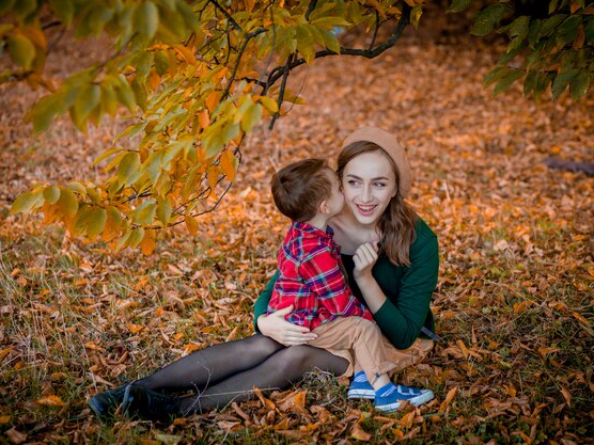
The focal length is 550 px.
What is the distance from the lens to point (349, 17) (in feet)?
9.67

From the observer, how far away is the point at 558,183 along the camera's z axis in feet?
21.5

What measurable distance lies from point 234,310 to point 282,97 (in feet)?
6.17

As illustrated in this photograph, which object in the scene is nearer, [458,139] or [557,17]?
[557,17]

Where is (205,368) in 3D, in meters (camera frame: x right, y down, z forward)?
(-0.52, 0.84, 3.16)

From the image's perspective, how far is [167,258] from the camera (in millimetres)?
4941

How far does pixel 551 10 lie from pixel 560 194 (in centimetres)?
399

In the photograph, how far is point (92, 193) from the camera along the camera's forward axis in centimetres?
268

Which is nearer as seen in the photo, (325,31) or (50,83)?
(50,83)

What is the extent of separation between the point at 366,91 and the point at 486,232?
18.2 feet

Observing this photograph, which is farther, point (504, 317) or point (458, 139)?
point (458, 139)

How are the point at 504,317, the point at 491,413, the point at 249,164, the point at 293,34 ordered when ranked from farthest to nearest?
1. the point at 249,164
2. the point at 504,317
3. the point at 491,413
4. the point at 293,34

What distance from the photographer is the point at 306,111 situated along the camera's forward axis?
941 centimetres

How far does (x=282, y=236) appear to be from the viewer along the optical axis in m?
5.38

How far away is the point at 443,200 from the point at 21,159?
5288mm

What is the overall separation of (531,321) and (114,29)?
132 inches

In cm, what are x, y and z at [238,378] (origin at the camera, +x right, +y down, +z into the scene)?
(-34, 90, 319)

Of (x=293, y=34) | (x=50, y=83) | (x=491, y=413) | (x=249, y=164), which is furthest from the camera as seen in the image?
(x=249, y=164)

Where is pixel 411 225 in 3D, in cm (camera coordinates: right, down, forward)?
(70, 2, 336)

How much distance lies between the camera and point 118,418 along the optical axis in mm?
2919

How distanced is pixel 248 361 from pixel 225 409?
297 millimetres

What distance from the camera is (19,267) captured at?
15.3ft

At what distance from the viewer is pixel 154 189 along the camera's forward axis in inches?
111
